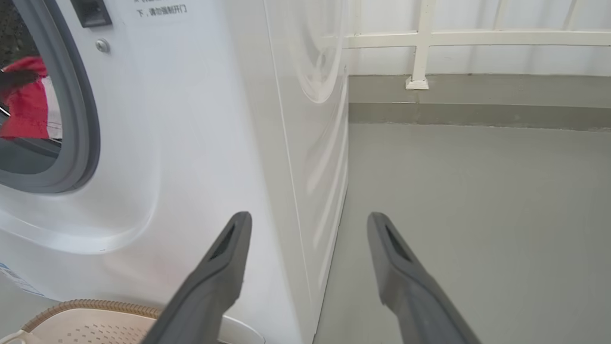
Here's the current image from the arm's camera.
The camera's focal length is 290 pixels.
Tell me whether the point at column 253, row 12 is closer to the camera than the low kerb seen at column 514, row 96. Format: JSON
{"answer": true}

